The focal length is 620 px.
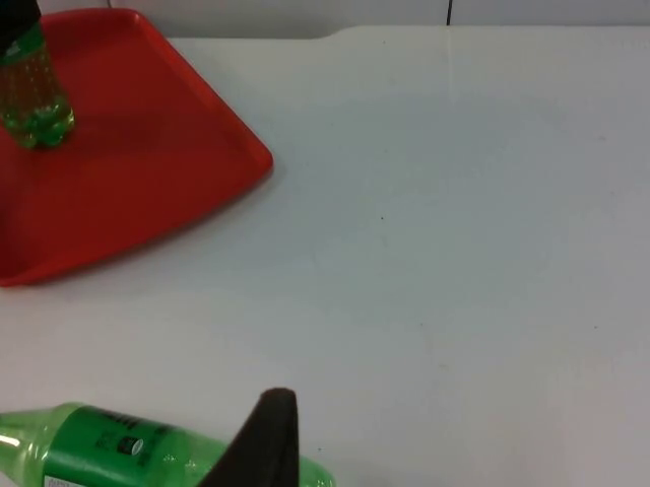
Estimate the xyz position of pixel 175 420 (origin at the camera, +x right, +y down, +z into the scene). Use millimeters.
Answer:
(-99, 107, 416)

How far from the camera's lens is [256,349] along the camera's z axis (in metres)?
0.448

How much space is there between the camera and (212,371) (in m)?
0.438

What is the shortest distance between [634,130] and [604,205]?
0.112m

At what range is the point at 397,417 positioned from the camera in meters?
0.410

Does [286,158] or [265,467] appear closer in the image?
[265,467]

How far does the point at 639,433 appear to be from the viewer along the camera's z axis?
15.63 inches

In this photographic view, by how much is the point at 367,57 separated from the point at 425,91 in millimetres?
87

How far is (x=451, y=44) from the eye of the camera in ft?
2.280

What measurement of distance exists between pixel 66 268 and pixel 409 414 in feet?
0.919

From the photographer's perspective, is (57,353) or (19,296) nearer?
(57,353)

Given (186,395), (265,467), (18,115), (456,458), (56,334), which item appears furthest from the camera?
(18,115)

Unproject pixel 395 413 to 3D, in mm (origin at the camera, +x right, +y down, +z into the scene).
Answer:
(48, 101, 412)

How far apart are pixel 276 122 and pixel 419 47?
0.199 meters

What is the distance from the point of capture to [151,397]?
42.8 centimetres

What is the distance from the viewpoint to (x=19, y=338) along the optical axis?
464mm

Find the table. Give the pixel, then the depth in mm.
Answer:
[456, 203], 535 mm

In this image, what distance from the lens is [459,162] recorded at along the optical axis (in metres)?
0.569
